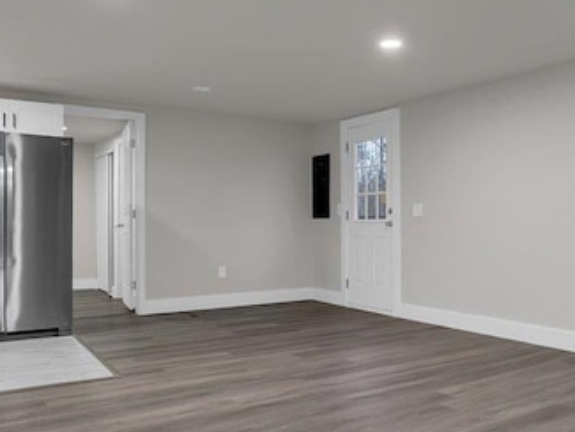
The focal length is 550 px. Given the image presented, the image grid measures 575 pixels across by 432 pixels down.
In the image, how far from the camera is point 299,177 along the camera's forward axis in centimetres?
737

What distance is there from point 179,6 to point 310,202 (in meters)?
4.27

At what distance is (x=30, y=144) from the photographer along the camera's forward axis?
16.8 feet

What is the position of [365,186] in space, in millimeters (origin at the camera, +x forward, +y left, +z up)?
(6640, -950, 345)

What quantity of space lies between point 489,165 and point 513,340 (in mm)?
1587

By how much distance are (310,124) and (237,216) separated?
1.61m

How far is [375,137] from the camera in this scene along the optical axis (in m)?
6.42

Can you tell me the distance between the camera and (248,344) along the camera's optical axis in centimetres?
465

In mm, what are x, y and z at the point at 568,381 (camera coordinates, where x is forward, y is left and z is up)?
(3398, -1803, -1059)

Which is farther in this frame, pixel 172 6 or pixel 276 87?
pixel 276 87

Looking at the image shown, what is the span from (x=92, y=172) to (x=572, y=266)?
6.87 m

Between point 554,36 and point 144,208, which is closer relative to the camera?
point 554,36

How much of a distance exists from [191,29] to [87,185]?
5436 mm

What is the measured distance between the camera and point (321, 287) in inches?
287

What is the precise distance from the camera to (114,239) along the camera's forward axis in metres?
7.68

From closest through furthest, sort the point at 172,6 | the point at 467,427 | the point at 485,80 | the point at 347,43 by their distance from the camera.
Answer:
the point at 467,427, the point at 172,6, the point at 347,43, the point at 485,80

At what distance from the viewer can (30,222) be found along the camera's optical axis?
5075 mm

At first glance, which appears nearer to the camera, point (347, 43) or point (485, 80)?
point (347, 43)

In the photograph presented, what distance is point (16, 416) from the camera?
298cm

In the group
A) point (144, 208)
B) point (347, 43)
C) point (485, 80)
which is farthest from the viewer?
point (144, 208)

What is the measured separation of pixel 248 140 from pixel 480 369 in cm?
423

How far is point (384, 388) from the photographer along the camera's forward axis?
3341mm

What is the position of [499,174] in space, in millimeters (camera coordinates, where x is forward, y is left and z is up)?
(4906, -1923, 372)
